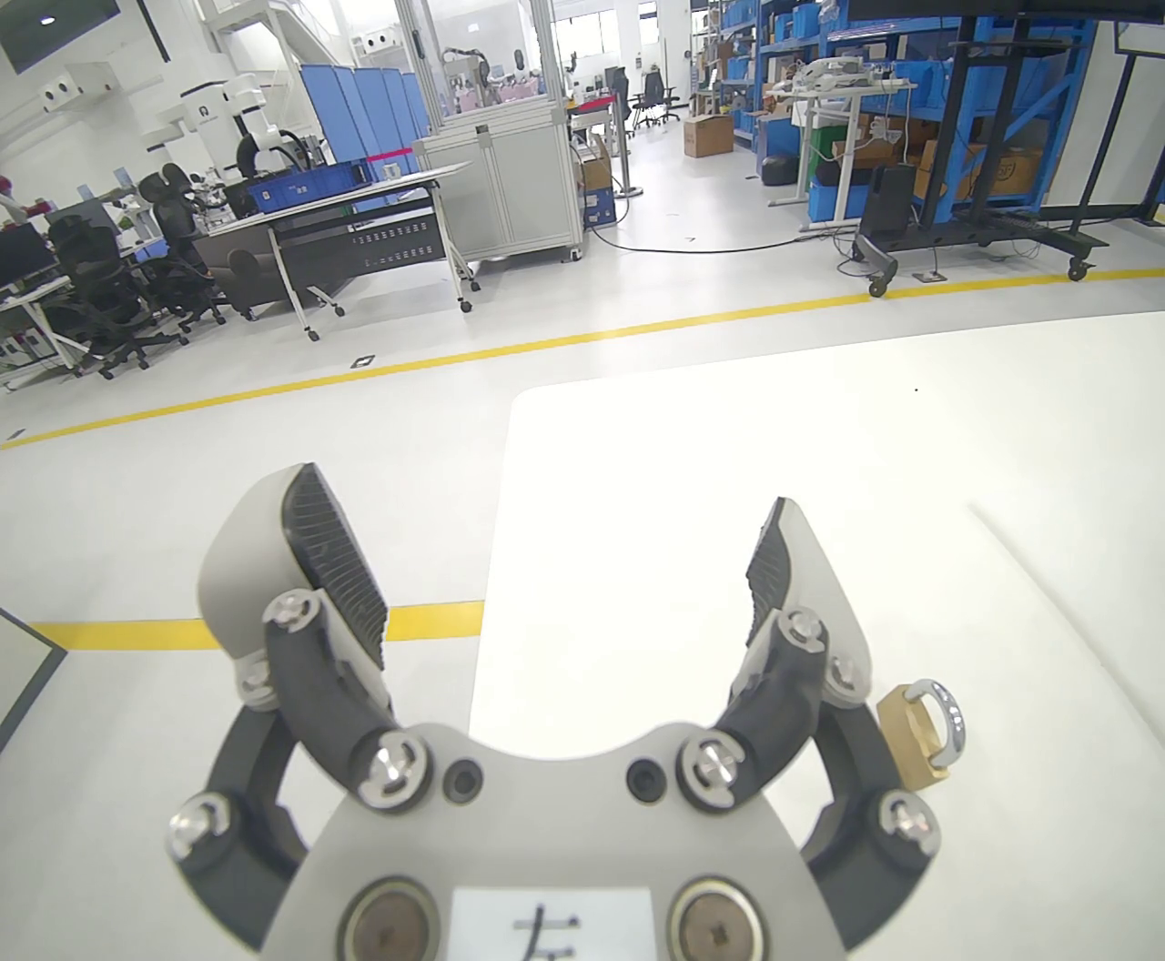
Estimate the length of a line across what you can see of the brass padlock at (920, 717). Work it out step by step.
Real size ≈ 4.4 cm
Endpoints: (907, 685), (944, 778)
Size in the image = √((944 - 907)² + (778 - 685)²) = 100 px
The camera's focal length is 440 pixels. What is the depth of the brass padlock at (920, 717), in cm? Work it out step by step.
Distance = focal length × real size / size in the image = 440 × 4.4 / 100 = 19.4 cm
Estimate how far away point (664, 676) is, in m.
0.274
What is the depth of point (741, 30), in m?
5.106
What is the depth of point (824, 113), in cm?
283.1
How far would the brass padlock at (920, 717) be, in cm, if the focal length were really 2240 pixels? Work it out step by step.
Distance = focal length × real size / size in the image = 2240 × 4.4 / 100 = 98.6 cm
